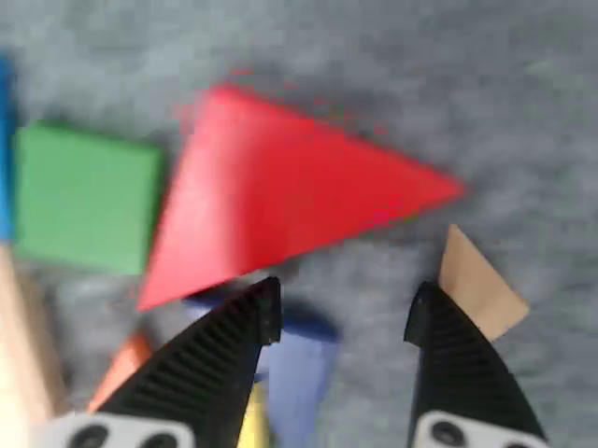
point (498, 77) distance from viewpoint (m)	0.10
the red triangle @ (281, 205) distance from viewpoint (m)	0.11
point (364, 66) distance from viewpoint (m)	0.10
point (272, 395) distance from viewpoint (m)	0.14
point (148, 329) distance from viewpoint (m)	0.13
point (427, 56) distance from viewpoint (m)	0.10
